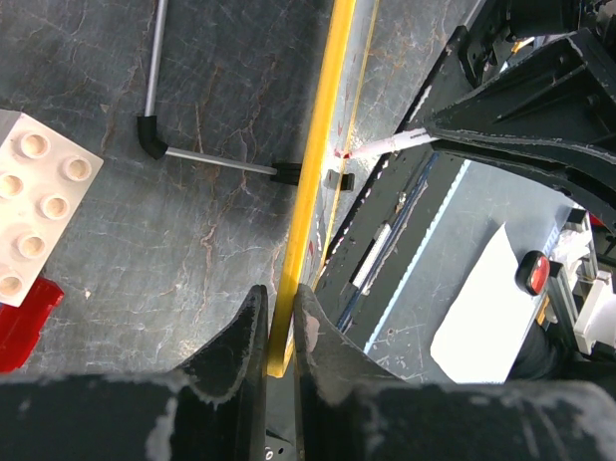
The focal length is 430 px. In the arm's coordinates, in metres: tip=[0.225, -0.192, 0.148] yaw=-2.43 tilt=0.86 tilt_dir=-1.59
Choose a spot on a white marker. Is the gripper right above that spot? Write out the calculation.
White marker: at (412, 138)
Where the gripper would land: (133, 218)
Error right in the picture ≈ 0.139 m
Error up in the picture ≈ 0.045 m
Picture right, in the arm's axes = (cos(yaw), sin(yaw)) = (cos(-2.43), sin(-2.43)) = (-0.757, -0.653)
Picture up, in the arm's axes = (-sin(yaw), cos(yaw)) = (0.653, -0.757)
Move = error right × picture right + error up × picture up = 0.139 × (-0.757, -0.653) + 0.045 × (0.653, -0.757) = (-0.076, -0.125) m
Goal = tip + move = (0.225, -0.192) + (-0.076, -0.125) = (0.149, -0.317) m
Distance to move = √((-0.076)² + (-0.125)²) = 0.146 m
Lined up (within 0.02 m)? 0.146 ≥ 0.02, so no
